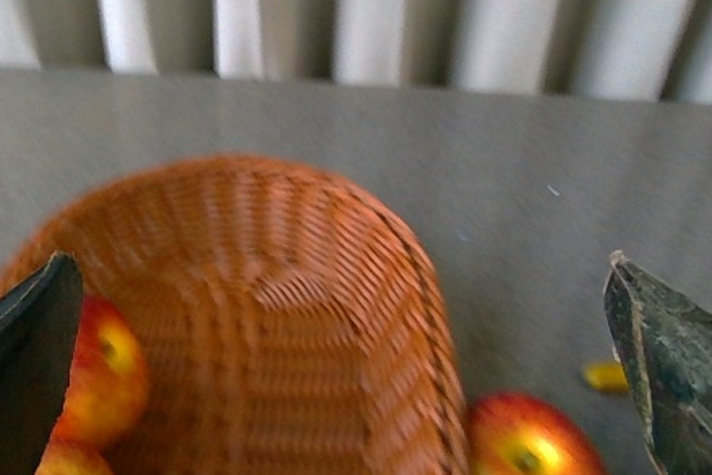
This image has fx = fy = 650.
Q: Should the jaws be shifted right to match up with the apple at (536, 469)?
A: Yes.
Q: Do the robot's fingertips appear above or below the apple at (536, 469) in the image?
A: Above.
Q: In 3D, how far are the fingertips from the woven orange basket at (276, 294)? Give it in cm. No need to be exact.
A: 32 centimetres.
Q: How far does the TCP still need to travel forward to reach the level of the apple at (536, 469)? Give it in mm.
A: 86 millimetres.
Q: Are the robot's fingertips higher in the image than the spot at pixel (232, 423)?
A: Yes.
